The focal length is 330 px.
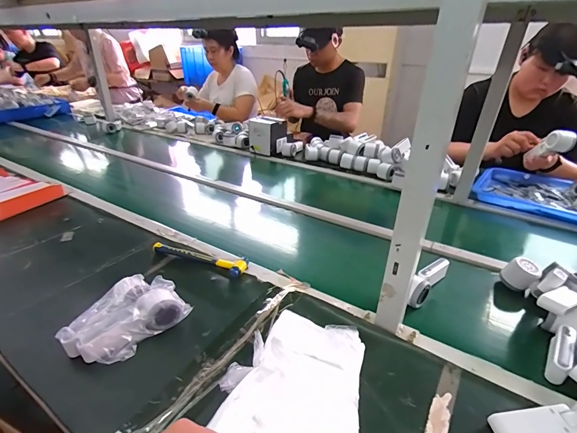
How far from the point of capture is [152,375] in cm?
49.3

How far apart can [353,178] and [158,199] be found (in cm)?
101.4

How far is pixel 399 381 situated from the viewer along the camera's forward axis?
1.594ft

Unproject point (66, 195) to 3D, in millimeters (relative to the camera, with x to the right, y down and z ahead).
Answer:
(-718, -68, 1042)

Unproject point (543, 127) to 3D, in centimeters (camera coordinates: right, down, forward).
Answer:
(102.6, -35.7, 136.7)

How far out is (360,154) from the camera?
1.321 m

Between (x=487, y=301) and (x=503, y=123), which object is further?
(x=503, y=123)

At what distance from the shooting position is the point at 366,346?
1.707 ft

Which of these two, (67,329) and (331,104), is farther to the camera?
(331,104)

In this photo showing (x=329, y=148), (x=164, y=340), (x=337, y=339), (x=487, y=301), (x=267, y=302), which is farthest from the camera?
(x=329, y=148)

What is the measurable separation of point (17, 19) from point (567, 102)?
1.891m

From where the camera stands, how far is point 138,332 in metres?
0.538

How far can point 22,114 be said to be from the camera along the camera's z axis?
2.036 m

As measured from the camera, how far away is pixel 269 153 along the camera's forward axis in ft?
4.755

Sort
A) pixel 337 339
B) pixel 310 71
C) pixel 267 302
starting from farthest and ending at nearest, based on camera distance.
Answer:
pixel 310 71 > pixel 267 302 > pixel 337 339

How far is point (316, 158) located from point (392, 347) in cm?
101.2

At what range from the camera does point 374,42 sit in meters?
1.809

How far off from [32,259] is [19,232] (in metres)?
0.191

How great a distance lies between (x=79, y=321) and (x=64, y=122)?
2.265 metres

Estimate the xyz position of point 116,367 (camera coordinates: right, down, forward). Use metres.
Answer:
(-0.280, 0.245, 0.508)

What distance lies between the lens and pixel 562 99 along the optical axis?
1.335 metres

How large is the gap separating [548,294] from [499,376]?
0.171 m

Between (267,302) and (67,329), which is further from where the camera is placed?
(267,302)
